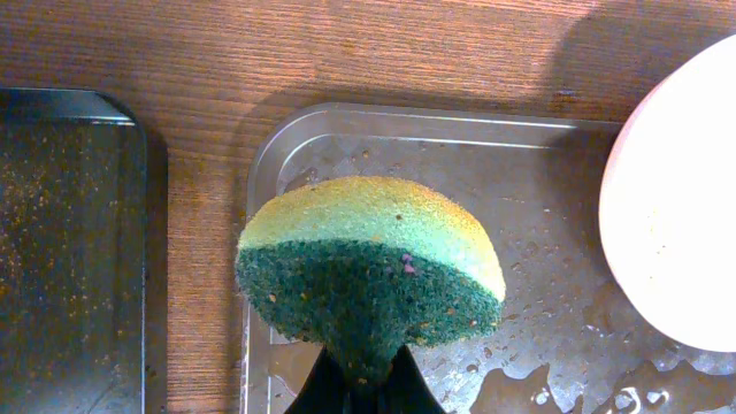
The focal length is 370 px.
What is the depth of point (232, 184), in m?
0.22
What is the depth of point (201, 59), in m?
0.21
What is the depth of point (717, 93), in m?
0.22
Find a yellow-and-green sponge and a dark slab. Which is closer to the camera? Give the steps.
Yellow-and-green sponge: at (368, 270), depth ≈ 7.2 cm
Dark slab: at (69, 229), depth ≈ 20.6 cm
Comparison: 7.2 < 20.6
Answer: yellow-and-green sponge
